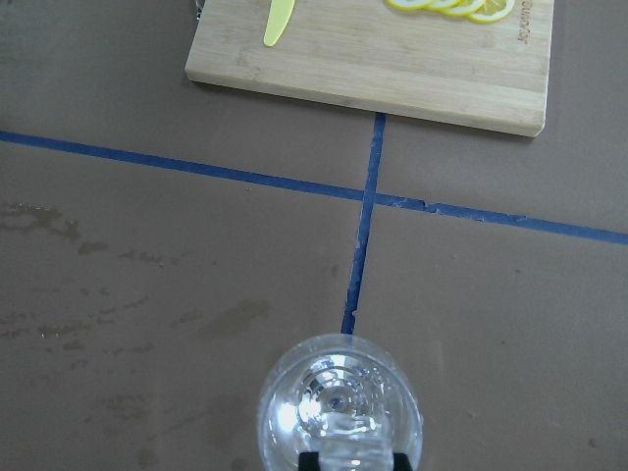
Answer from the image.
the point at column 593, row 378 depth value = 36 cm
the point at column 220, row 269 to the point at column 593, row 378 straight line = 32 cm
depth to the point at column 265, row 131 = 42 cm
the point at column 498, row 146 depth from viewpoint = 41 cm
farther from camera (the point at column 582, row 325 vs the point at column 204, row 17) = The point at column 204, row 17
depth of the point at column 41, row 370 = 37 cm
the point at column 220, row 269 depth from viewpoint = 39 cm
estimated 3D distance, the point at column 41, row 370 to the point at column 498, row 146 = 44 cm
